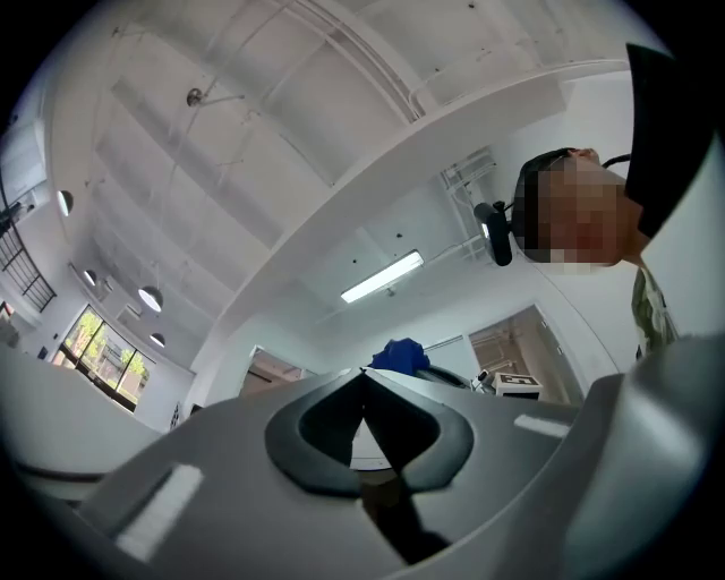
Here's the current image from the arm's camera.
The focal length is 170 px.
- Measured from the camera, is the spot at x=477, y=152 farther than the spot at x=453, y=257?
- no
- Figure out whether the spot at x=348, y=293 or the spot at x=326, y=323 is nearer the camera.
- the spot at x=348, y=293
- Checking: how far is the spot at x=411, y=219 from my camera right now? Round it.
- 2.4 metres
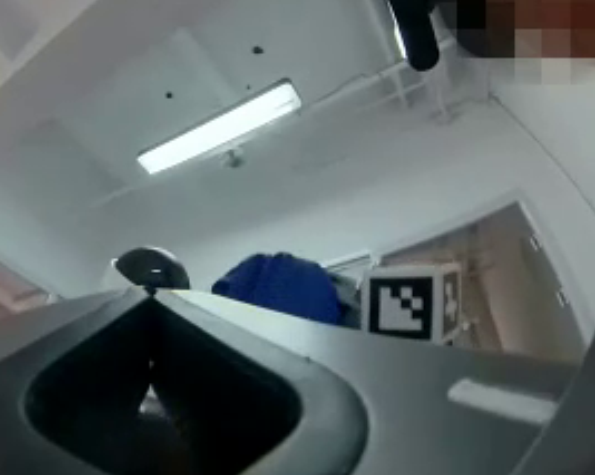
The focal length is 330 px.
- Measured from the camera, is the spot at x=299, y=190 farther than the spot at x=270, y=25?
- yes
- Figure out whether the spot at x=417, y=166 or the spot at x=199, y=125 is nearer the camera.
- the spot at x=199, y=125
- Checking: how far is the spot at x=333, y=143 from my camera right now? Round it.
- 3.0 metres
